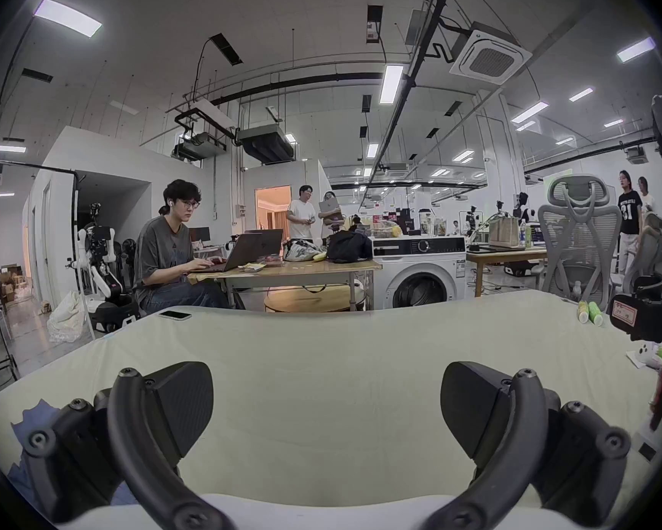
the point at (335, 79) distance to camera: 2.84 m
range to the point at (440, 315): 0.75 m
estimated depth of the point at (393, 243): 1.17 m
